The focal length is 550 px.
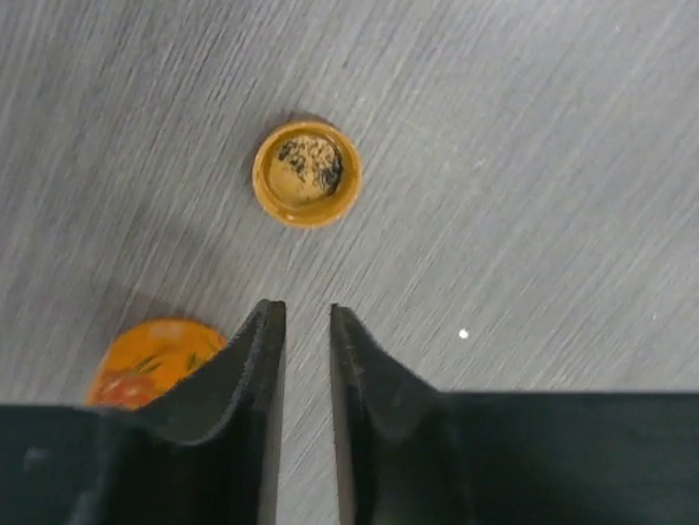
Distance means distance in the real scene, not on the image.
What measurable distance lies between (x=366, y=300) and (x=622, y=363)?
14.1cm

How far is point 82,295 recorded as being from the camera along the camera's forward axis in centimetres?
21.9

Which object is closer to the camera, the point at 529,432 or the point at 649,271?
the point at 529,432

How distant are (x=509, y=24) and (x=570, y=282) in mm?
120

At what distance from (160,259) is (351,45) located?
11.2 centimetres

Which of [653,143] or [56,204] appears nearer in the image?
[56,204]

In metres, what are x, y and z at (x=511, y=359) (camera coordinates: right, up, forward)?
(0.078, -0.047, 0.271)

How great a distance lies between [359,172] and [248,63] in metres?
0.057

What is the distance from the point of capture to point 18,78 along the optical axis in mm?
180

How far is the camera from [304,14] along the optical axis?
18.7 cm

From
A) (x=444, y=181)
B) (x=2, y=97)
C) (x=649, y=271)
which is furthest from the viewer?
(x=649, y=271)

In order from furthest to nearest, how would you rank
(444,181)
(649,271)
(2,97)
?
(649,271), (444,181), (2,97)

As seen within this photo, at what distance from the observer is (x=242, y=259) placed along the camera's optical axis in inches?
8.82

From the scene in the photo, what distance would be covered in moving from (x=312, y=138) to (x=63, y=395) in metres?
0.160

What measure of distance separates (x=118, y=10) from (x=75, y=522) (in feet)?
0.605

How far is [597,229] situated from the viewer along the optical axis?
0.247 m

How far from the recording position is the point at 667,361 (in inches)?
11.40

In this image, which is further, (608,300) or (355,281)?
(608,300)

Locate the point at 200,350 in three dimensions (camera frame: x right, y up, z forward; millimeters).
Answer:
(-59, -35, 212)

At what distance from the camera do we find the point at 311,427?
0.269 metres

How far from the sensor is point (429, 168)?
0.724 ft

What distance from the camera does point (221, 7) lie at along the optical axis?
0.181m

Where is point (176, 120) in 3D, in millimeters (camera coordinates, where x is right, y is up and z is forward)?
(-64, 52, 195)
